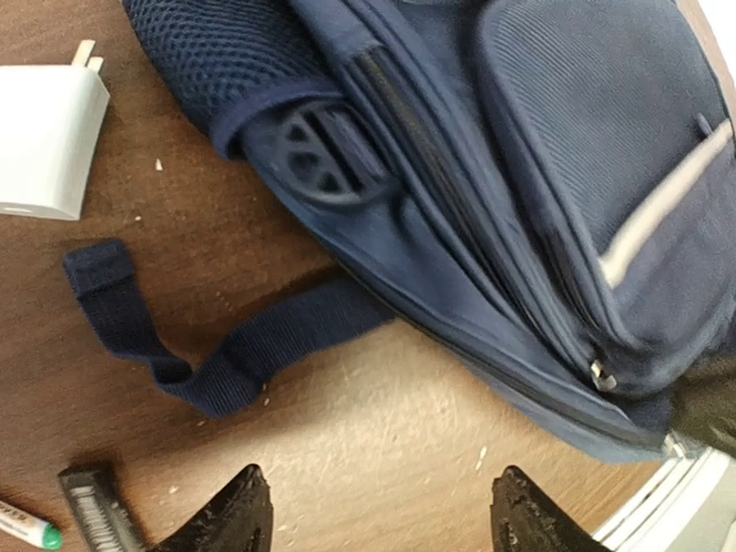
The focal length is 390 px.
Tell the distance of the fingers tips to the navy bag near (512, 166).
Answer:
Close to 10.0 centimetres.
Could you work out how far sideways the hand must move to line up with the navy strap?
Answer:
Maybe 1.8 centimetres to the left.
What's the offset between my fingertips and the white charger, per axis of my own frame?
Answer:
It's 10.5 centimetres to the left, 9.3 centimetres up and 3.4 centimetres forward.
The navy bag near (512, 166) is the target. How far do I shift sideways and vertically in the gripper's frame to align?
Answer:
Aligning the claw with the navy bag near (512, 166) in the gripper's own frame takes 3.9 centimetres to the right and 7.5 centimetres up.
